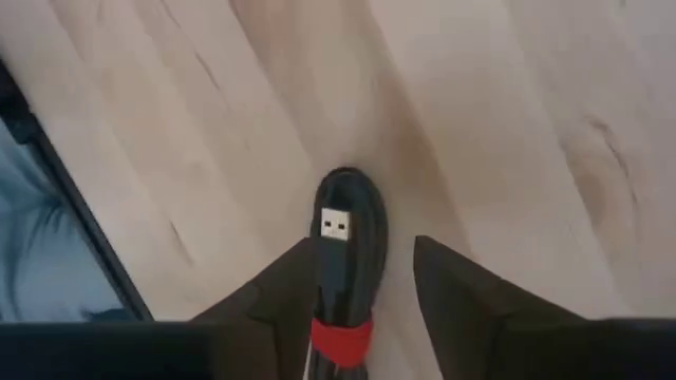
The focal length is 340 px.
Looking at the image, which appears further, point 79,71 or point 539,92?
point 79,71

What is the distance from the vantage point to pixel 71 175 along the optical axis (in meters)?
0.208

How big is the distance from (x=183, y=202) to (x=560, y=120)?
0.176m

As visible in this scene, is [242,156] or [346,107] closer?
[346,107]

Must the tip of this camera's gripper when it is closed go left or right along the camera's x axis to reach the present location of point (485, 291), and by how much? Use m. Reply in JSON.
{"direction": "right", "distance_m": 0.020}

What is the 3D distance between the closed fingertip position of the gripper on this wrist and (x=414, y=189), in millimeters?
44

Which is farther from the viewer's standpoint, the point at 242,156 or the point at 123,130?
the point at 123,130

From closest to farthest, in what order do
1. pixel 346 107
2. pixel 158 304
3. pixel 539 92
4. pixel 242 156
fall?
pixel 539 92 → pixel 346 107 → pixel 242 156 → pixel 158 304

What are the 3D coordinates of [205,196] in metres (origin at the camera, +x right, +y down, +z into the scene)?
(-0.068, 0.002, 0.178)

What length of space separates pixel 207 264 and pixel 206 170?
55mm

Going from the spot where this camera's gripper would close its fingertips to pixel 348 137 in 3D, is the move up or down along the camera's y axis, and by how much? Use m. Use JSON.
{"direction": "up", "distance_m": 0.042}

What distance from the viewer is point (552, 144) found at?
0.121 m

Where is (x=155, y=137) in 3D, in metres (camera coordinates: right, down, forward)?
(-0.094, -0.029, 0.178)

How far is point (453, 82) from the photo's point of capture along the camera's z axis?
0.413 feet

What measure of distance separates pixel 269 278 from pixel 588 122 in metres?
0.117

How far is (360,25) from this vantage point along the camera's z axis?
13.1cm

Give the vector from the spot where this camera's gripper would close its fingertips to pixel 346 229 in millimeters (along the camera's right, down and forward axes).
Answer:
(-6, -4, 24)

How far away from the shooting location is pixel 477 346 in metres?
0.069

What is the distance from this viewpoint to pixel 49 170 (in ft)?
0.697

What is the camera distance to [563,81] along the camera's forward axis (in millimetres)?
115

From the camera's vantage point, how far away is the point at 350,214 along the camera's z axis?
5.18 inches

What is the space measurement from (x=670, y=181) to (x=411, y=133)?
0.087 meters

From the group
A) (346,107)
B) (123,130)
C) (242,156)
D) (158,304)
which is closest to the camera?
(346,107)

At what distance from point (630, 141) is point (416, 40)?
3.15 inches

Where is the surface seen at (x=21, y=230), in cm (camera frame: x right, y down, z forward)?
(-22.1, 2.7, 23.9)

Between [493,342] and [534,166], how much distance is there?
0.277ft

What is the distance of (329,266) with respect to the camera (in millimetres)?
138
